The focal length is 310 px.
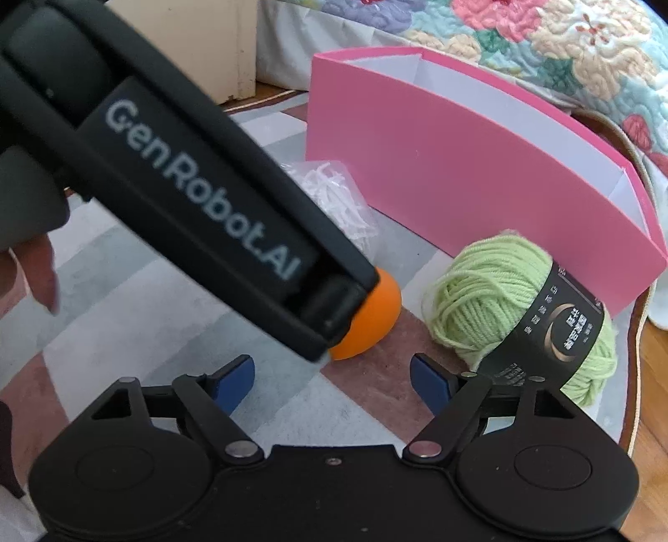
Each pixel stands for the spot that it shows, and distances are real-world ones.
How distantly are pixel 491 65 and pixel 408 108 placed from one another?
0.27m

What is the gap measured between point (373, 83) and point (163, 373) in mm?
222

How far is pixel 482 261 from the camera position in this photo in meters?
0.14

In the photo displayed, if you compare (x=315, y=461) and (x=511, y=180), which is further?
(x=511, y=180)

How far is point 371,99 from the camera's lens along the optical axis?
180mm

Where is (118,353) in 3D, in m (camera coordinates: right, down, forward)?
(-0.133, 0.040, 0.157)

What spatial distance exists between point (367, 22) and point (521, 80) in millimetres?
219

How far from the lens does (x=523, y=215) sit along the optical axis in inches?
6.41

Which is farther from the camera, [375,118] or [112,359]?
[375,118]

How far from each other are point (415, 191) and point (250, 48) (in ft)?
1.08

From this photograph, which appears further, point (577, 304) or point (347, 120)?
point (347, 120)

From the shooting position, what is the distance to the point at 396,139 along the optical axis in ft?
0.62

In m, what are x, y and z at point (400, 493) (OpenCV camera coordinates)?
(0.012, 0.037, 0.046)

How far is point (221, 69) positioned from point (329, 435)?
423 mm

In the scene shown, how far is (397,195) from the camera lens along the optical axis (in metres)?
0.22

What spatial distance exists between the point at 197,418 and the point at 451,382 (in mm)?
79

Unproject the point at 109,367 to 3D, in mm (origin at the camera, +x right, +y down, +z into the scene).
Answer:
(-137, 48, 151)

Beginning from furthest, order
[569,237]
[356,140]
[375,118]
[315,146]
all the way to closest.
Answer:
[315,146]
[356,140]
[375,118]
[569,237]

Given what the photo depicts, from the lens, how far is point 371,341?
0.541ft

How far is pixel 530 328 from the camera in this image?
0.414 ft

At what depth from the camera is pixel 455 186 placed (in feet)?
0.61

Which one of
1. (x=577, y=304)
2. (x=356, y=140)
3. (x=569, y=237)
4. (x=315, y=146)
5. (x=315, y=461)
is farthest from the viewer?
(x=315, y=146)

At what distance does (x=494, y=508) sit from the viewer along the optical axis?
0.121 feet
